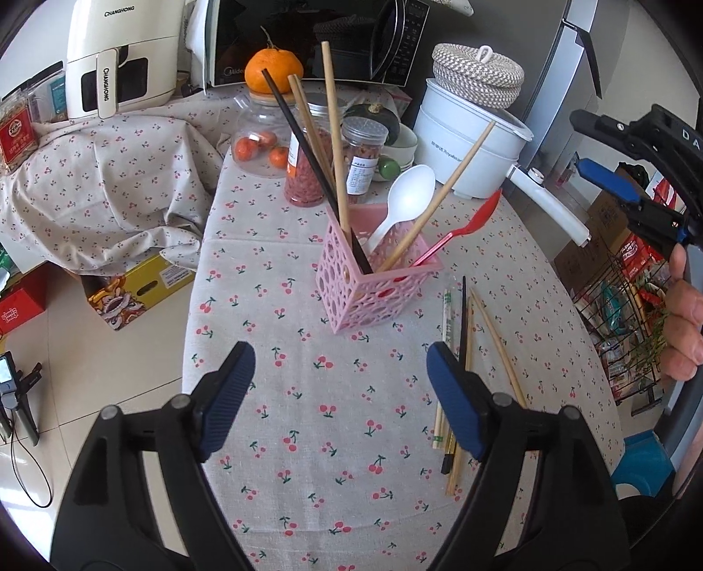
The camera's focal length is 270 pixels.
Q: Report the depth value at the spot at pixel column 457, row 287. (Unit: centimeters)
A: about 32.8 cm
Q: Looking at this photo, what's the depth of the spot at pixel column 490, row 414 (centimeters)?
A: about 6.5 cm
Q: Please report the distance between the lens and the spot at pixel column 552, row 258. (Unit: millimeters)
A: about 995 mm
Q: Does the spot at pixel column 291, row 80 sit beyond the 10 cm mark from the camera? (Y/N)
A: Y
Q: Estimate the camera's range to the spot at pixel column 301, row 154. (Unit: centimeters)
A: about 29.4 cm
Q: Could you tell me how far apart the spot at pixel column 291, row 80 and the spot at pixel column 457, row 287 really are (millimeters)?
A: about 299 mm
